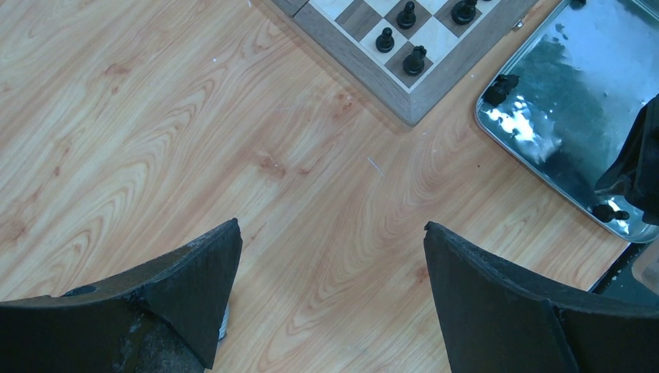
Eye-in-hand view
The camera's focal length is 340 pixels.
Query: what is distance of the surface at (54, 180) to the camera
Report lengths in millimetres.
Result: 323 mm
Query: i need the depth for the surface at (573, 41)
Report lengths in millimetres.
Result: 300 mm
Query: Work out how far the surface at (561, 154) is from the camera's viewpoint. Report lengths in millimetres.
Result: 295 mm
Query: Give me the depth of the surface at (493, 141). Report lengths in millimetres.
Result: 304 mm
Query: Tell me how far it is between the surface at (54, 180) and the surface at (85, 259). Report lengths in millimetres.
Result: 83 mm
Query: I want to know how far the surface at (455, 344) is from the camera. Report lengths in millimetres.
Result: 112 mm
